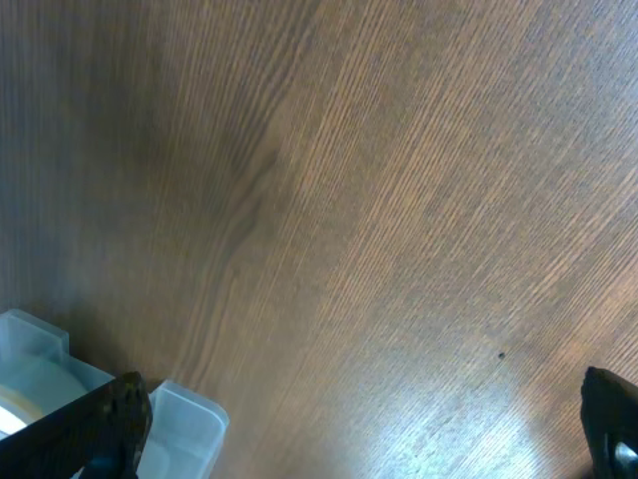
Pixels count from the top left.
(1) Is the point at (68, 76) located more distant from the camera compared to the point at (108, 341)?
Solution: no
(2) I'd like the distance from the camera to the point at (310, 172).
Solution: Approximately 28 centimeters.
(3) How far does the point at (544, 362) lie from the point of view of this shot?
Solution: It's 28 centimeters away.
